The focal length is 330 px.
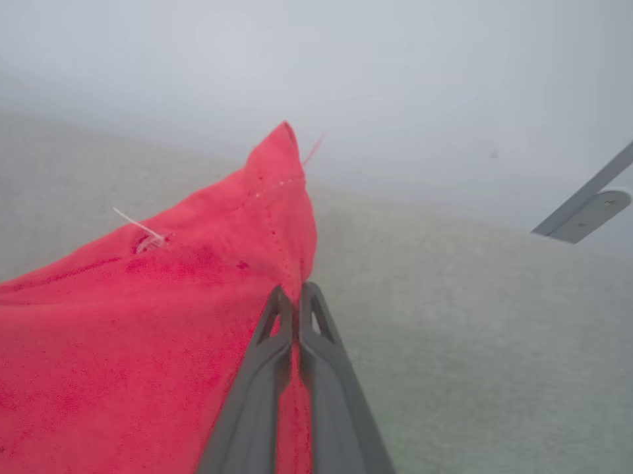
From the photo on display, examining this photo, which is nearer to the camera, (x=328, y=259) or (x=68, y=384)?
(x=68, y=384)

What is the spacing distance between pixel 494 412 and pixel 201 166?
284 millimetres

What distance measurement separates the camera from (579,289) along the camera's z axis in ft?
0.846

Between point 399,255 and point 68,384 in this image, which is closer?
point 68,384

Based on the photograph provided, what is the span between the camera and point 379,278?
24.4 cm

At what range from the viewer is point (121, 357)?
18.0cm

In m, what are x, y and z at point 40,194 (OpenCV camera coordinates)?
(-0.242, -0.037, 0.261)

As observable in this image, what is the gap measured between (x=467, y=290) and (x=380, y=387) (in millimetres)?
97

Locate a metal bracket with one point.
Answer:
[591, 213]

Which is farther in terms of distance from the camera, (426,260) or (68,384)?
(426,260)

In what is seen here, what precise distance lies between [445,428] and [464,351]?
0.165 feet

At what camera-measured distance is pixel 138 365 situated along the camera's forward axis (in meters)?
0.179

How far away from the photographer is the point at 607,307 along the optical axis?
25.3cm

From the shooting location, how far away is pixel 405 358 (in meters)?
0.215

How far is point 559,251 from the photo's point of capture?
0.273m

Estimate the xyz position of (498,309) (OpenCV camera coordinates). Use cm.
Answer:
(12.8, 5.1, 24.0)

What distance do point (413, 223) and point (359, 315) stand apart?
9.5cm

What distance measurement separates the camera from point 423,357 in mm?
217

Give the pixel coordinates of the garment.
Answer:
[129, 330]
